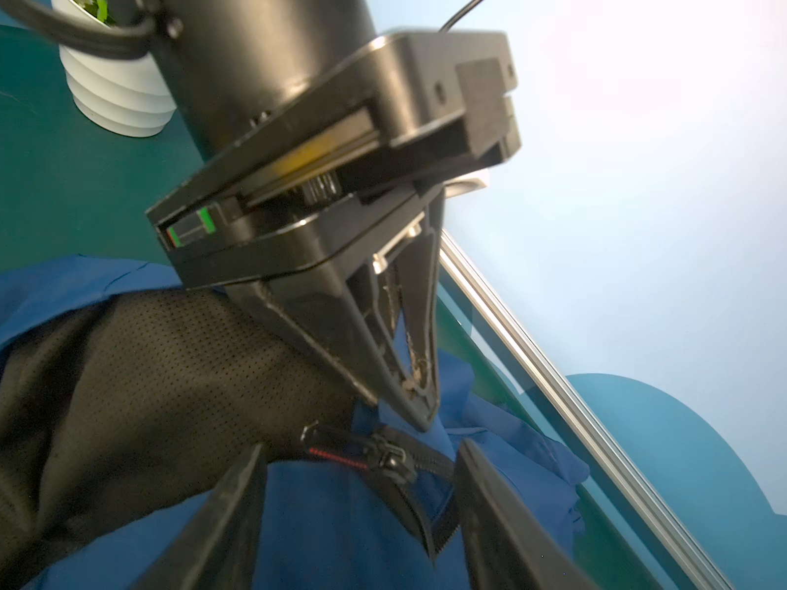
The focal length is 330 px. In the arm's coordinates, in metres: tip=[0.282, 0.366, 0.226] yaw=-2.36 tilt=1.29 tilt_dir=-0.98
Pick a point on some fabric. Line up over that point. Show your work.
Fabric: at (168, 359)
Spot straight below the gripper: (173, 551)
Offset right in the picture: about -0.050 m
Offset up in the picture: about 0.047 m
Picture right, in the arm's axes = (cos(yaw), sin(yaw)) = (cos(-2.36), sin(-2.36)) = (-0.710, -0.704)
Picture up, in the arm's axes = (-sin(yaw), cos(yaw)) = (0.704, -0.710)
Move = offset right * picture right + offset up * picture up = -0.050 * (-0.710, -0.704) + 0.047 * (0.704, -0.710) = (0.069, 0.002) m
Target = tip + move = (0.282, 0.366) + (0.069, 0.002) = (0.351, 0.368) m
Distance to move = sqrt(0.069^2 + 0.002^2) = 0.069 m
Lined up to begin with (within 0.02 m)? 0.069 >= 0.02, so no
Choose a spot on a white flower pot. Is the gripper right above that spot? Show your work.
White flower pot: at (119, 91)
Spot straight below the gripper: (173, 551)
Offset right in the picture: about -0.176 m
Offset up in the picture: about 0.317 m
Picture right, in the arm's axes = (cos(yaw), sin(yaw)) = (cos(-2.36), sin(-2.36)) = (-0.710, -0.704)
Picture up, in the arm's axes = (-sin(yaw), cos(yaw)) = (0.704, -0.710)
Move = offset right * picture right + offset up * picture up = -0.176 * (-0.710, -0.704) + 0.317 * (0.704, -0.710) = (0.348, -0.101) m
Target = tip + move = (0.282, 0.366) + (0.348, -0.101) = (0.630, 0.265) m
Distance to move = sqrt(0.348^2 + (-0.101)^2) = 0.362 m
Lined up (within 0.02 m)? 0.362 >= 0.02, so no
